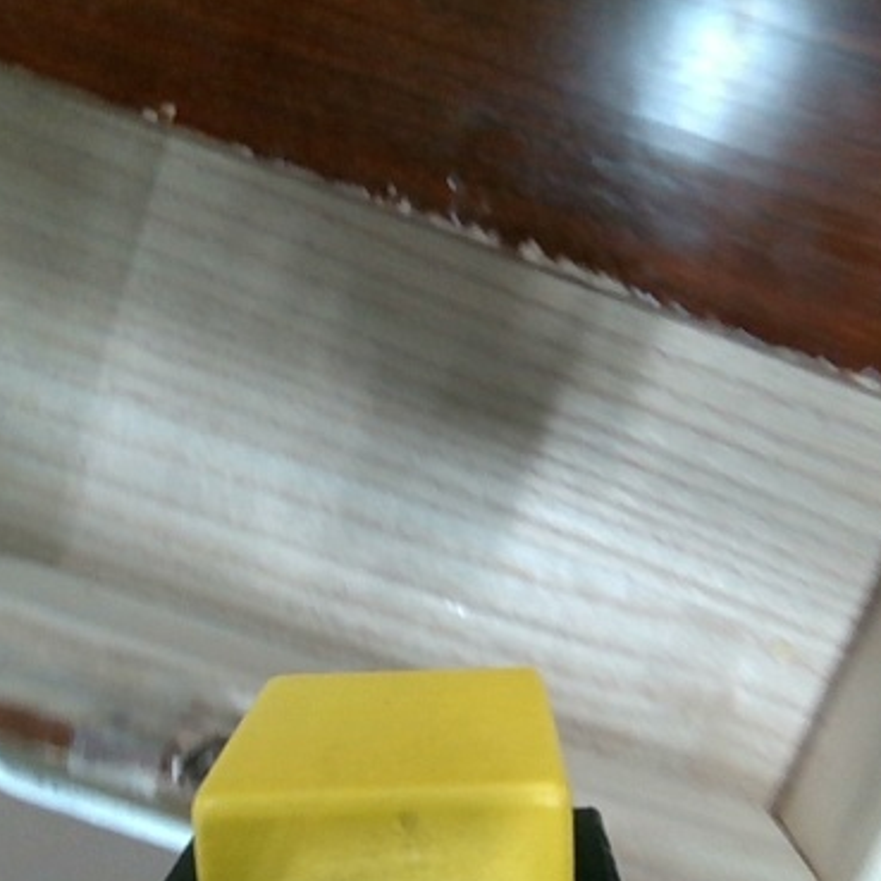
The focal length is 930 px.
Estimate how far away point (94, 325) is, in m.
0.254
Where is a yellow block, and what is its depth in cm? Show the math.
Location: (380, 815)
Opposite edges: (199, 877), (571, 877)
Size in pixels = 571 - 199 = 372 px
Real size ≈ 4.9 cm
Distance from the camera = focal length · real size / size in pixels = 930 · 4.9 / 372 = 12.2 cm
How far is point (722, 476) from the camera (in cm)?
26.3
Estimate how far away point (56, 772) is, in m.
0.238
